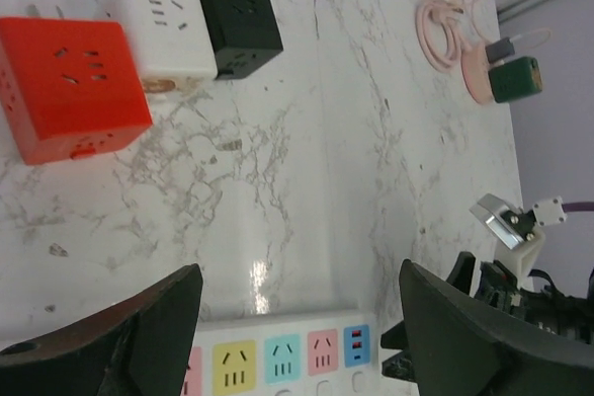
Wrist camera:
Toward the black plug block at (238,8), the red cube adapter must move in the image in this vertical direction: up.
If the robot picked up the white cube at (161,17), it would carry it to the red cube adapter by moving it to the left in the frame.
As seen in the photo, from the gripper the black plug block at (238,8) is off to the left.
